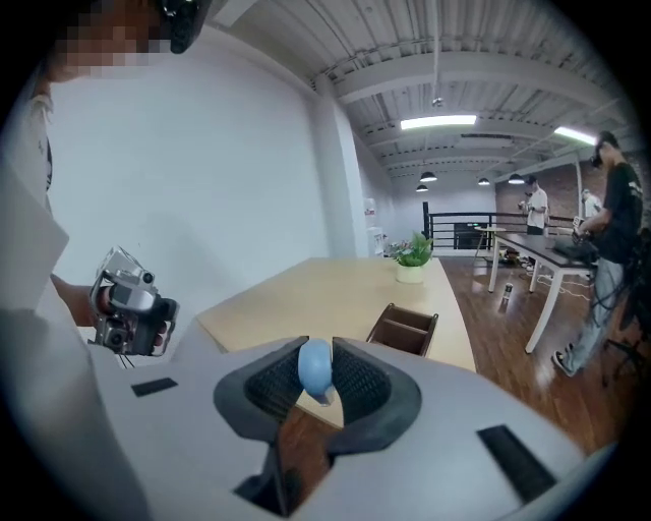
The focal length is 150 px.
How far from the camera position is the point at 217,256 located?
72.5 cm

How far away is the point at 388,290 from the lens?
63.4cm

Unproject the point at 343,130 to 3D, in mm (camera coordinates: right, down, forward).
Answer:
(181, -1349, 1357)

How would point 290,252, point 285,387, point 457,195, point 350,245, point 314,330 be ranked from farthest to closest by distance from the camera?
point 457,195 > point 350,245 > point 290,252 > point 314,330 > point 285,387

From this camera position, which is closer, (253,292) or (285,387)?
(285,387)

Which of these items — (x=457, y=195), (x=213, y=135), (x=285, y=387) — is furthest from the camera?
(x=457, y=195)

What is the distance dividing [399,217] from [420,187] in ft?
3.350

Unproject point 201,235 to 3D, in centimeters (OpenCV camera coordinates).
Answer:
(-63.4, -11.3, 65.6)

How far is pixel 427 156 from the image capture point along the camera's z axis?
2.807 meters

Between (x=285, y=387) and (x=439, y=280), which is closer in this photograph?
(x=285, y=387)

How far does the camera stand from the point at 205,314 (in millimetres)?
615

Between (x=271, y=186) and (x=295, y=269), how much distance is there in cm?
60.7

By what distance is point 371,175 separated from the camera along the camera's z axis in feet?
9.155

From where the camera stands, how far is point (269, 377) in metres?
0.067

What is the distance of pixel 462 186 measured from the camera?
2.987 m

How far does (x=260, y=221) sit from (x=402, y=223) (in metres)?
4.198

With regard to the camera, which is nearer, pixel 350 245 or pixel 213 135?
pixel 213 135

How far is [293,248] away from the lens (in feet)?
3.818

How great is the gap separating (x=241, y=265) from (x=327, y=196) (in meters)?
1.062

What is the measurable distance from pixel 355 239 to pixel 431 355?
51.05 inches

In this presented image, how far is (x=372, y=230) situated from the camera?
6.637 feet

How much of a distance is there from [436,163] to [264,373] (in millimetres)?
4840

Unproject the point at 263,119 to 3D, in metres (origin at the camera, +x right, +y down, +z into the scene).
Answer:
(-0.456, -1.012, 0.854)
